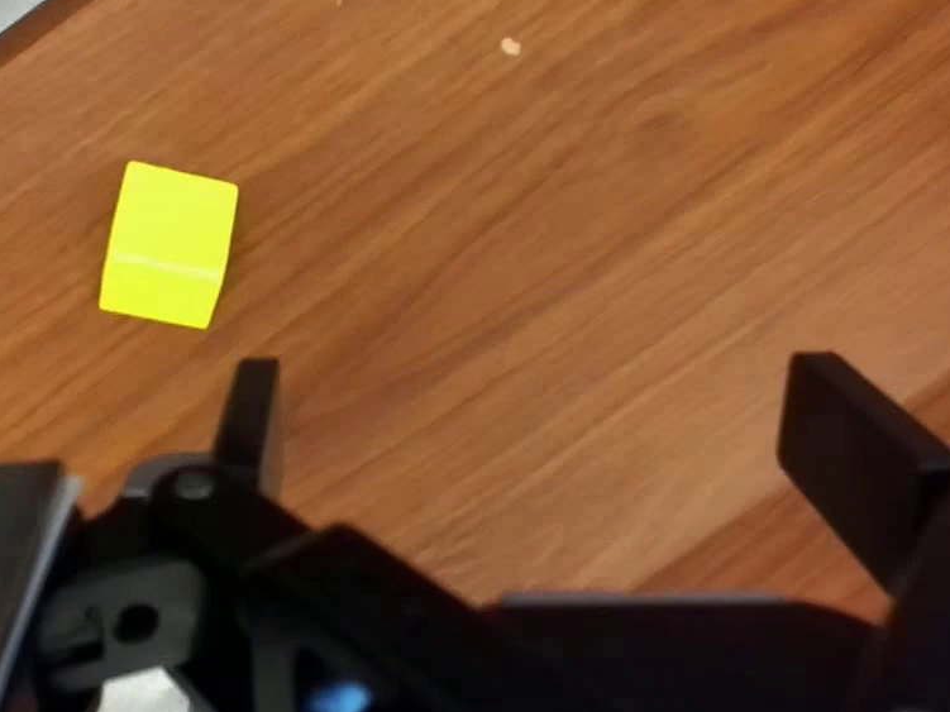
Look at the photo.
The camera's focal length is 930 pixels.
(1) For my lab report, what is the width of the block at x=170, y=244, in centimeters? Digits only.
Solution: 3.1
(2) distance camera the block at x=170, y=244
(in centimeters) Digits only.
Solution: 24.2
